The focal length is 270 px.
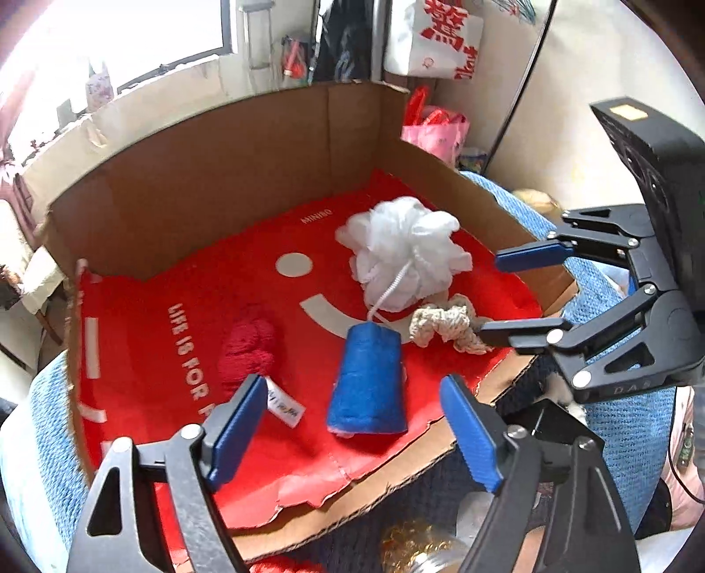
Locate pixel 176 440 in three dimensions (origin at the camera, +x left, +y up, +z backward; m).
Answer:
(0.056, -0.043, -0.065)

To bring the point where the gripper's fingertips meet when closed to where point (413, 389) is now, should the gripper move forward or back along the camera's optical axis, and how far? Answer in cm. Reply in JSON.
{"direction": "forward", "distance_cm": 3.7}

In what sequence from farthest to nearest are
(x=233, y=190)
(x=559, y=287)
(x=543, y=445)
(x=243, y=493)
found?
1. (x=233, y=190)
2. (x=559, y=287)
3. (x=243, y=493)
4. (x=543, y=445)

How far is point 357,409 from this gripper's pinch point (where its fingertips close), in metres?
0.02

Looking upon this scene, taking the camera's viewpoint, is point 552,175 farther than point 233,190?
Yes

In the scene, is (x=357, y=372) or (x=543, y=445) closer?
(x=543, y=445)

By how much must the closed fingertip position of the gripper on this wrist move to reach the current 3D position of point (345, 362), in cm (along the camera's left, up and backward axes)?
(0.4, -0.1, -3.4)

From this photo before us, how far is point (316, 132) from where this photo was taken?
216 millimetres

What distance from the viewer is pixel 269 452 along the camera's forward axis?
5.55 inches

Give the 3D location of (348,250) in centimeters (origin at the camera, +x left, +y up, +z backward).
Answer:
(0.3, 4.9, -23.9)

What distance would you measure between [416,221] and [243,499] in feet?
0.68

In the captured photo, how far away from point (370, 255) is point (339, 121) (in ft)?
0.49

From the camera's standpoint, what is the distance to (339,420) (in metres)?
0.14

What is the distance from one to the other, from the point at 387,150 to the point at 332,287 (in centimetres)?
16.9

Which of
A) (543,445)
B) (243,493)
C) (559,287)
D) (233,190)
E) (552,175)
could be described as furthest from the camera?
(552,175)

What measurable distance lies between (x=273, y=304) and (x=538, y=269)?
0.21 m

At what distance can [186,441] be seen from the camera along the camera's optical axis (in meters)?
0.07

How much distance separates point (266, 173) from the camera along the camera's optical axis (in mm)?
222

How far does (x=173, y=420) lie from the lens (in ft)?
0.47

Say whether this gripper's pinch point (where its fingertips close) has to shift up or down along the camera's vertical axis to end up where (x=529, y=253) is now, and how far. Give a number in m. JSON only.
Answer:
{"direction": "up", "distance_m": 0.071}

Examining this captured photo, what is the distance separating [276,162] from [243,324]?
158mm

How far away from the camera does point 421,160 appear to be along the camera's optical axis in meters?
0.23

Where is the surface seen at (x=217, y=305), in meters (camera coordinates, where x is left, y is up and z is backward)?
(0.110, 0.000, -0.201)

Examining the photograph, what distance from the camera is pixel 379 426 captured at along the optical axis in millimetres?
137

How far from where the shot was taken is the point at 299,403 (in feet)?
0.53

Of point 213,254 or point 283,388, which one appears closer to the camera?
point 283,388

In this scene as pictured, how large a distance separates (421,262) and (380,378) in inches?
3.25
